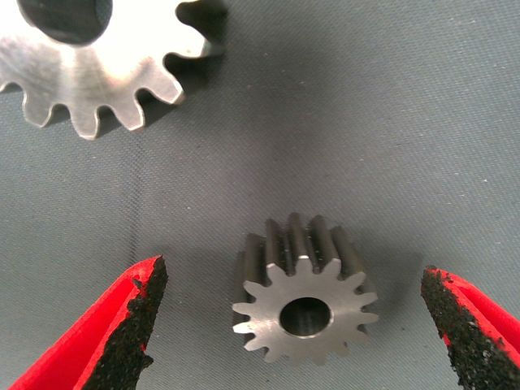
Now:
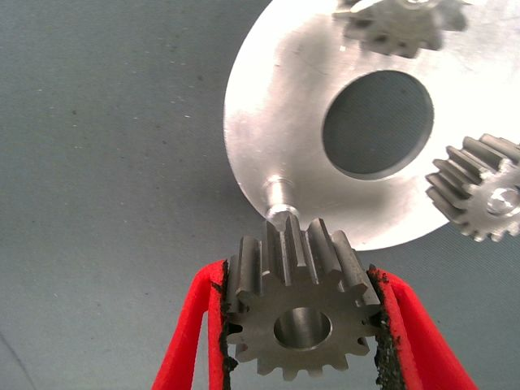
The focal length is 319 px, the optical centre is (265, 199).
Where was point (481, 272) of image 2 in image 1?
out of view
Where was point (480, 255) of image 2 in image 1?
out of view
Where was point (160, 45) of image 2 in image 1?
out of view
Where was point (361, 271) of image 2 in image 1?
on the gripper
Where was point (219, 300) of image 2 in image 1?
on the gripper
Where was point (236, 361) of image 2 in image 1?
on the gripper
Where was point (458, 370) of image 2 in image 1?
on the gripper
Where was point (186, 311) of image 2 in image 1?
on the gripper
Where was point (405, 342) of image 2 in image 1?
on the gripper
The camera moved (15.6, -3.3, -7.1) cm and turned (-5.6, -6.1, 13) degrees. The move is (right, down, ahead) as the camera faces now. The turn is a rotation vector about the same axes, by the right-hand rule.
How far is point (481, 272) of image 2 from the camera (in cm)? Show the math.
Match in image 1: out of view, so can't triangulate
Estimated depth ≈ 20.0 cm
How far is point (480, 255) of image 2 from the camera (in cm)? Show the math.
Match in image 1: out of view, so can't triangulate
Estimated depth ≈ 19.3 cm
